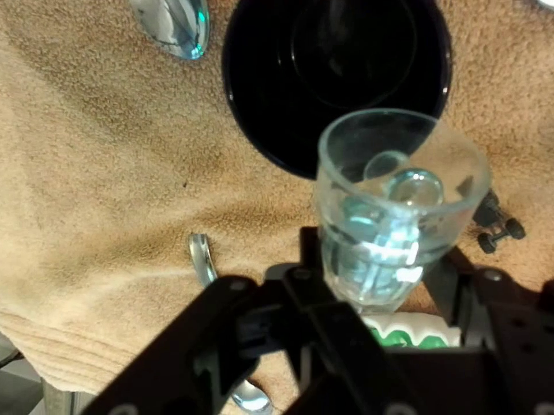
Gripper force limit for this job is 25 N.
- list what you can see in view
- A clear cup, a dark bowl, metal spoons, a small dark toy with wheels, a green and white object, a tan towel and the black gripper.
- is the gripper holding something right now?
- yes, it is
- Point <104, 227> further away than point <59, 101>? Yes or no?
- yes
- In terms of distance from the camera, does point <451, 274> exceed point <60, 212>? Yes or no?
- no
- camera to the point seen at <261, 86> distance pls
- 19.2 centimetres or so.
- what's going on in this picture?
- A black gripper holds a clear cup over a tan towel, with a dark bowl, some spoons and a few small items lying around.
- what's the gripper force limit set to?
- 25 N
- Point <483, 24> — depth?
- Close to 20.8 centimetres.
